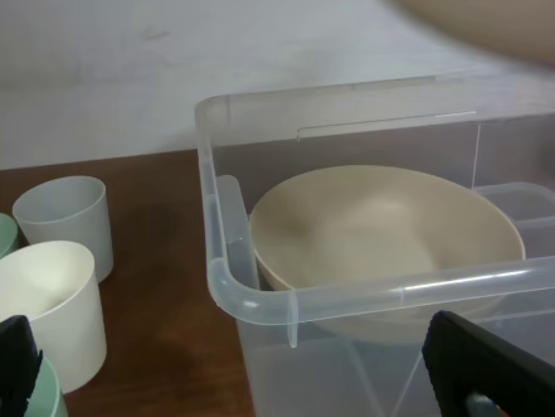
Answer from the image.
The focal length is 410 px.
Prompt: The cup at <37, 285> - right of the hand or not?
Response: No

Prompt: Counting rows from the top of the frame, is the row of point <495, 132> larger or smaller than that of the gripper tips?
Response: Smaller

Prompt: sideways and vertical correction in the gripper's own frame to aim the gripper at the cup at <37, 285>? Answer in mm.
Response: left by 143, then down by 117

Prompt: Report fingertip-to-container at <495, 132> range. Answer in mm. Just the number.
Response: 438

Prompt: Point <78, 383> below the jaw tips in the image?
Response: Yes

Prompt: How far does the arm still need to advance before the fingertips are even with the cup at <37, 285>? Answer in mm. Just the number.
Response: 162

